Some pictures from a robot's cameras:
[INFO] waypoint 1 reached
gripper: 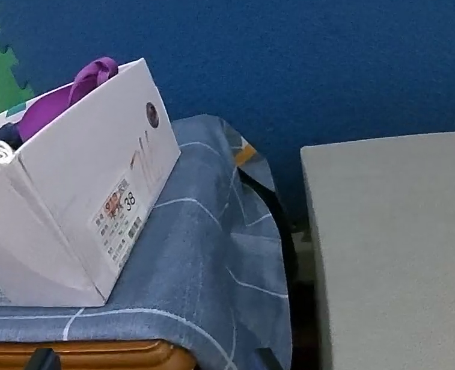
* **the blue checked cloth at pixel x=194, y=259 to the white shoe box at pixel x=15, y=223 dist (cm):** 12.3
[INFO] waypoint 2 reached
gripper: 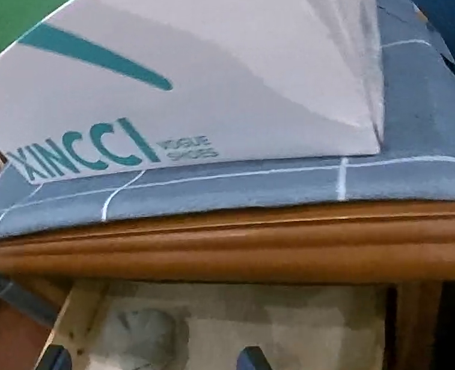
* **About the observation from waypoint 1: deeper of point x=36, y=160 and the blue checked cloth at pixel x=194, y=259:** blue checked cloth at pixel x=194, y=259
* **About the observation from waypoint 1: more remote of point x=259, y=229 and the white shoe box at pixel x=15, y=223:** point x=259, y=229
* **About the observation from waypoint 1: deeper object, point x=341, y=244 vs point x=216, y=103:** point x=216, y=103
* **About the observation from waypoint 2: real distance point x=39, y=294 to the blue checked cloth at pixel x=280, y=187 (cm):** 37.9
